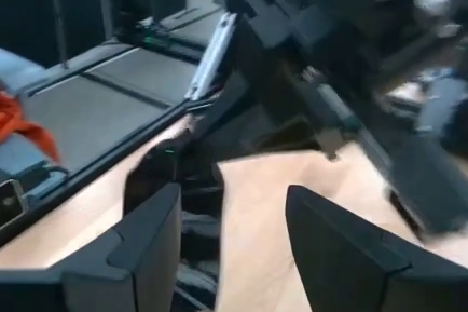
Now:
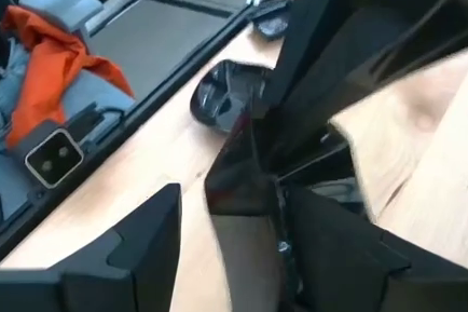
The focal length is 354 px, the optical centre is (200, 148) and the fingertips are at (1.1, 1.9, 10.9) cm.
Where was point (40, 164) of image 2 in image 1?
out of view
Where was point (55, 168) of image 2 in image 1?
out of view
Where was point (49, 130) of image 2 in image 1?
[1, 178]
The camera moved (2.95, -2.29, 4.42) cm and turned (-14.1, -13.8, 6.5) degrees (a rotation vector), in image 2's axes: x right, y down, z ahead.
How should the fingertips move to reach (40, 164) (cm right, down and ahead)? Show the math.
In image 1: out of view, so can't triangulate
Depth ~ 30.0 cm
Right of the camera = (x - centre x) * depth / focal length = (40 - 200) * 30.0 / 354 = -13.6 cm
Down from the camera = (y - centre y) * depth / focal length = (164 - 148) * 30.0 / 354 = 1.4 cm
From the fingertips = (right, down, depth) - fingertips = (-13.6, 1.4, 30.0) - (1.1, 1.9, 10.9) = (-14.7, -0.5, 19.1) cm
If I closed now, would that point be between the fingertips? no
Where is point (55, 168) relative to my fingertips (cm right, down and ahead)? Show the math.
In image 1: out of view, so can't triangulate
Depth ~ 31.1 cm
Right of the camera = (x - centre x) * depth / focal length = (55 - 200) * 31.1 / 354 = -12.7 cm
Down from the camera = (y - centre y) * depth / focal length = (168 - 148) * 31.1 / 354 = 1.8 cm
From the fingertips = (right, down, depth) - fingertips = (-12.7, 1.8, 31.1) - (1.1, 1.9, 10.9) = (-13.8, -0.1, 20.2) cm
If I closed now, would that point be between the fingertips? no
